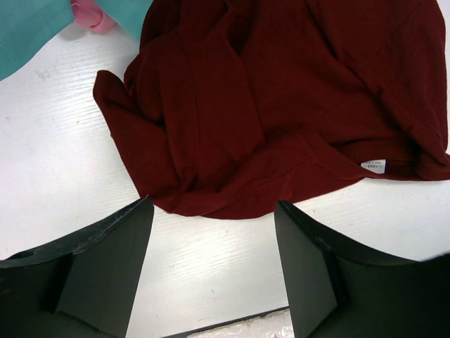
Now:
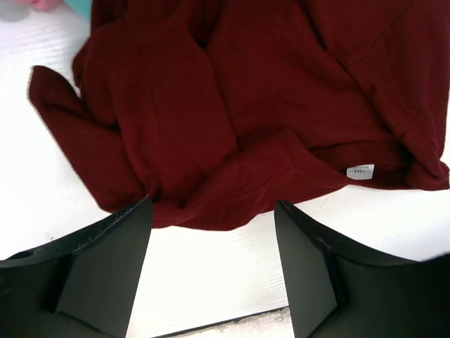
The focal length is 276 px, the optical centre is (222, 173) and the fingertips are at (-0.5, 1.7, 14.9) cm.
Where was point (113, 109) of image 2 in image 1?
[161, 106]
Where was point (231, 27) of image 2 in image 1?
[260, 39]
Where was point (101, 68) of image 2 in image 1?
[154, 71]
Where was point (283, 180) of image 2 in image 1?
[305, 170]
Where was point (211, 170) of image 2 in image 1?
[241, 160]
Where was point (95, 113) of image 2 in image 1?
[145, 110]
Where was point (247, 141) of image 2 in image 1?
[273, 135]
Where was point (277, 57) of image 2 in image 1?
[296, 65]
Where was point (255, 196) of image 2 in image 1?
[282, 183]
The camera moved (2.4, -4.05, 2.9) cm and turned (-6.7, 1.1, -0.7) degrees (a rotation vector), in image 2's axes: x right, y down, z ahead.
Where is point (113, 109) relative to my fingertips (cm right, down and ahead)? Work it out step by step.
In image 1: (161, 106)
Lens distortion: small
With the camera's turn undone = (161, 106) rotated by (6.7, -1.1, 0.7) degrees = (154, 69)
Disparity in x = 154 − 113 = 41 px
Pixels from centre = 154 − 222 = -68 px
Depth = (focal length × move right − pixels from centre × move ahead) ÷ disparity = (276 × 2.4 − (-68) × 2.9) ÷ 41 = (662.4 − (-197.2)) ÷ 41 = 859.6 ÷ 41 = 21.0 cm
Right of the camera = (x − centre x) × depth ÷ focal length = (113 − 222) × 21.0 ÷ 276 = -8.3 cm
Down from the camera = (y − centre y) × depth ÷ focal length = (109 − 173) × 21.0 ÷ 276 = -4.9 cm
From the fingertips = (right, down, depth) − fingertips = (-8.3, -4.9, 21.0) − (-0.5, 1.7, 14.9) = (-7.8, -6.6, 6.1) cm
If I closed now, would that point be between the fingertips? no
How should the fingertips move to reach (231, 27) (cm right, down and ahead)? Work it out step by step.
In image 1: (260, 39)
Lens distortion: small
With the camera's turn undone = (260, 39) rotated by (6.7, -1.1, 0.7) degrees = (259, -3)
Disparity in y = -3 − 27 = -30 px
Pixels from centre = -3 − 173 = -176 px
Depth = (focal length × move down − pixels from centre × move ahead) ÷ disparity = (276 × (-4.05) − (-176) × 2.9) ÷ (-30) = (-1117.8 − (-510.4)) ÷ (-30) = -607.4 ÷ (-30) = 20.2 cm
Right of the camera = (x − centre x) × depth ÷ focal length = (231 − 222) × 20.2 ÷ 276 = 0.7 cm
Down from the camera = (y − centre y) × depth ÷ focal length = (27 − 173) × 20.2 ÷ 276 = -10.7 cm
From the fingertips = (right, down, depth) − fingertips = (0.7, -10.7, 20.2) − (-0.5, 1.7, 14.9) = (1.2, -12.4, 5.3) cm
If I closed now, would that point be between the fingertips? no
